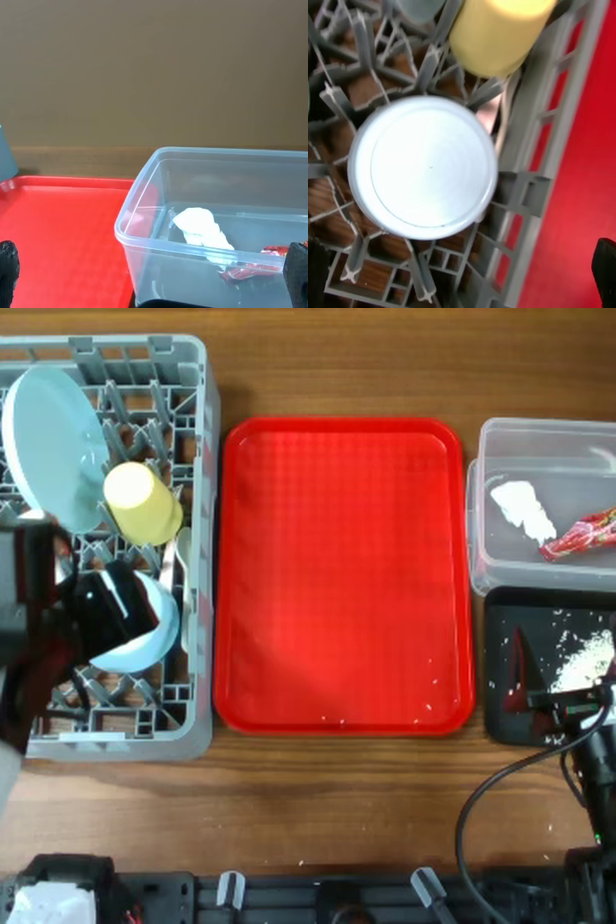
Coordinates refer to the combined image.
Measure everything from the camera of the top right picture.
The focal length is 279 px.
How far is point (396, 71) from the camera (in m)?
0.26
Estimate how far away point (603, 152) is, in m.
0.33
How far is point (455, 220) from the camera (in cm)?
18.9
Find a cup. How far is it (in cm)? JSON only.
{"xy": [499, 31], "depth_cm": 19.9}
